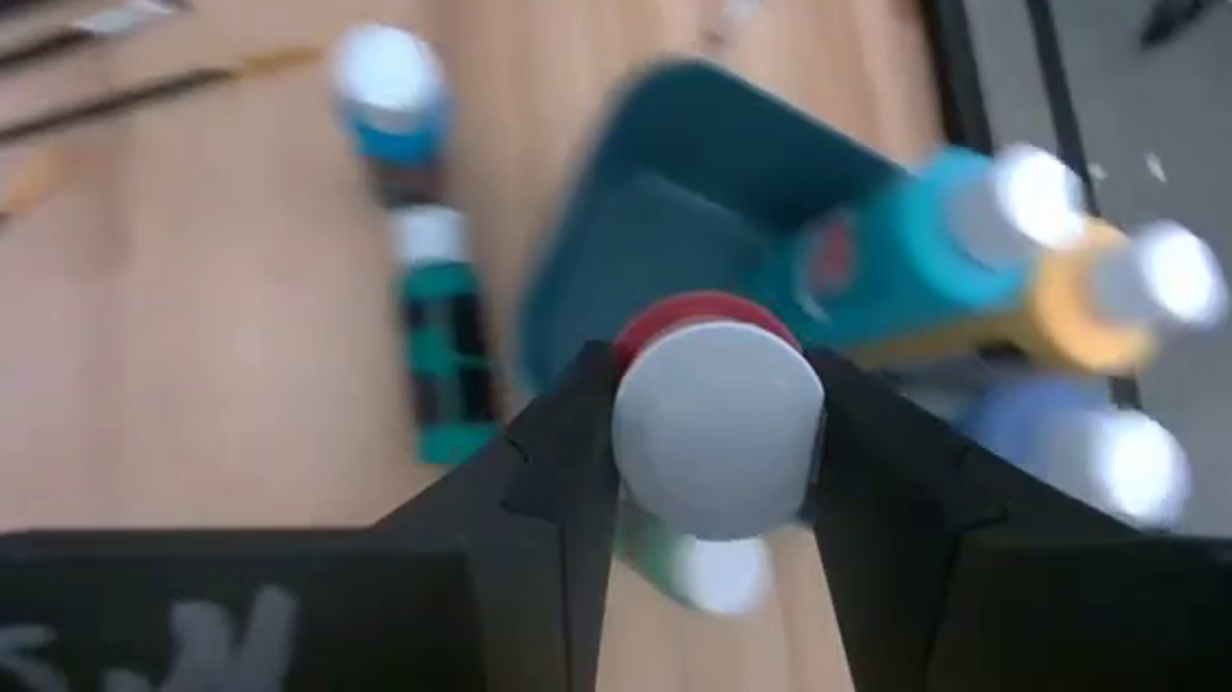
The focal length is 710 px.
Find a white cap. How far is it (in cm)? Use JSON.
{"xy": [1015, 211], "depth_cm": 19.4}
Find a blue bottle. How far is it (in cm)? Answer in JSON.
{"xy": [916, 260], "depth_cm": 21.0}
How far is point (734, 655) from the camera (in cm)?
30.8
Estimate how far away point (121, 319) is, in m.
0.27
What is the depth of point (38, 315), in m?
0.26
